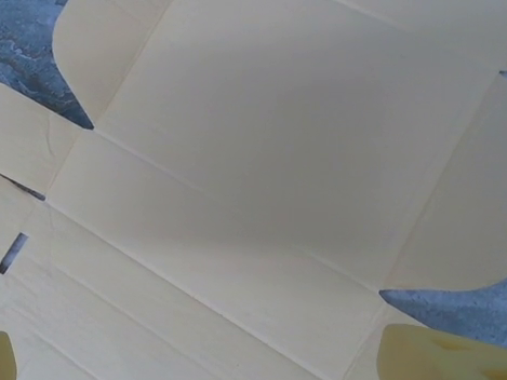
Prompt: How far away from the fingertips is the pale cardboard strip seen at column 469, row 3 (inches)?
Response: 7.1 in.

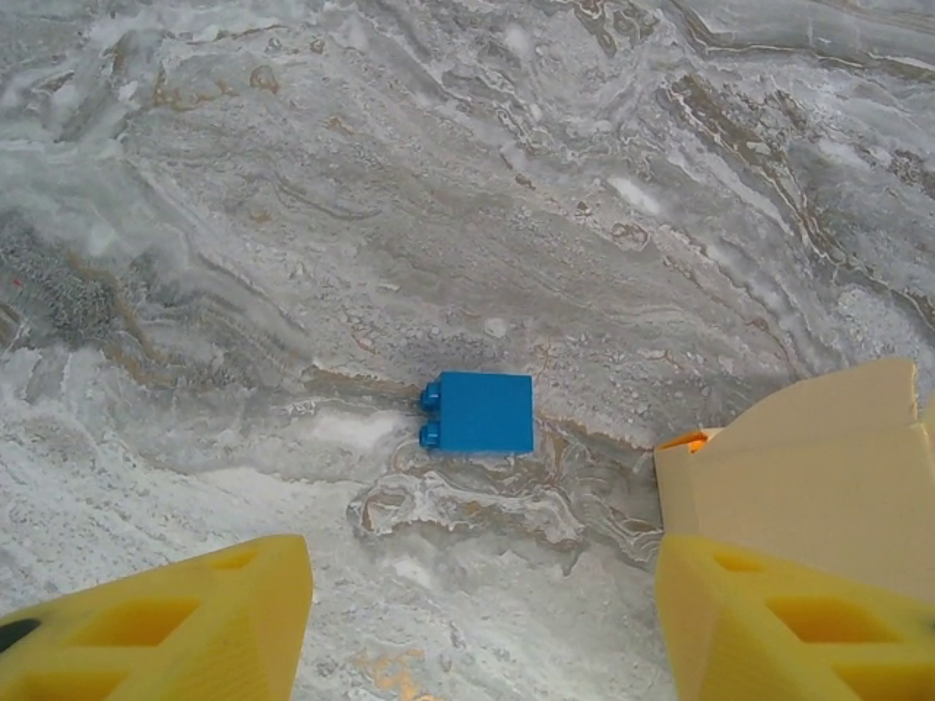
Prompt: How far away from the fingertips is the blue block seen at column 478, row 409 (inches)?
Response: 5.5 in.

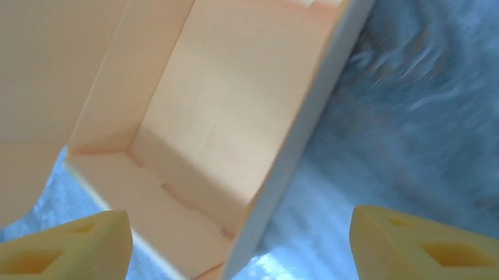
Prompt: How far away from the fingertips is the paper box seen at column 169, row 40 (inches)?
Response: 5.4 in.

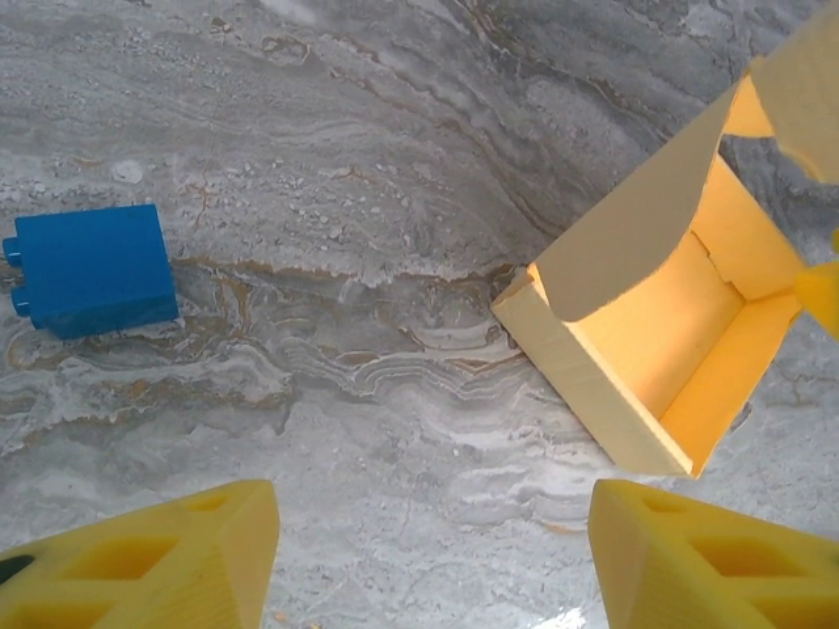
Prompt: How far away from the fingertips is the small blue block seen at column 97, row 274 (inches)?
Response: 5.1 in.

